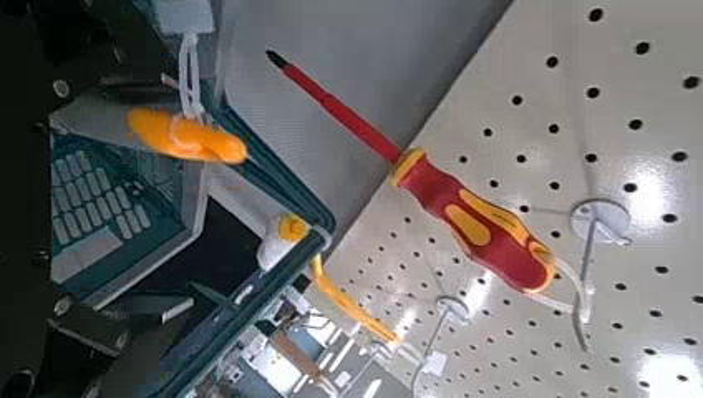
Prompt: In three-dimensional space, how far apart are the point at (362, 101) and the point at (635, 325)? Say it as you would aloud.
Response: Twenty-eight centimetres.

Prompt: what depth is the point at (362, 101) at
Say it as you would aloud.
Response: Thirty-four centimetres.

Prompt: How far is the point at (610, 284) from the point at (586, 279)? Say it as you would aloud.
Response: Eight centimetres.

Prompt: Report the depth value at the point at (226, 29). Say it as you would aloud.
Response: Nineteen centimetres.

